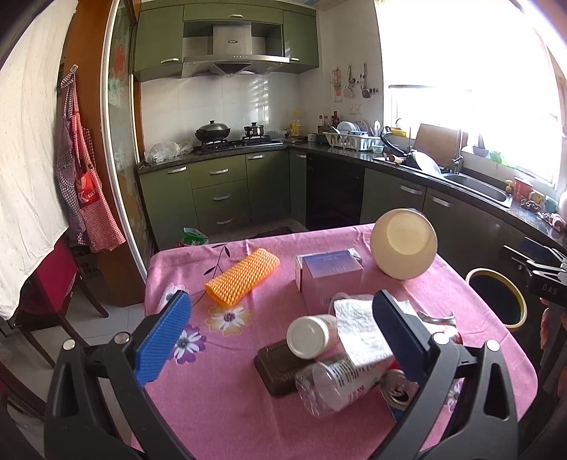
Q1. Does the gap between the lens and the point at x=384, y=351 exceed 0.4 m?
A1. No

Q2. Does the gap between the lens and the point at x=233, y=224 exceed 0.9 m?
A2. Yes

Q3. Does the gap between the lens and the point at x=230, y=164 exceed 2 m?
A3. No

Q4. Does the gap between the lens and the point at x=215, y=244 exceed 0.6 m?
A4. No

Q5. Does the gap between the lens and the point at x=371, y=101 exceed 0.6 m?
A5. Yes

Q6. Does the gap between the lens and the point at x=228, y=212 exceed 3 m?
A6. No

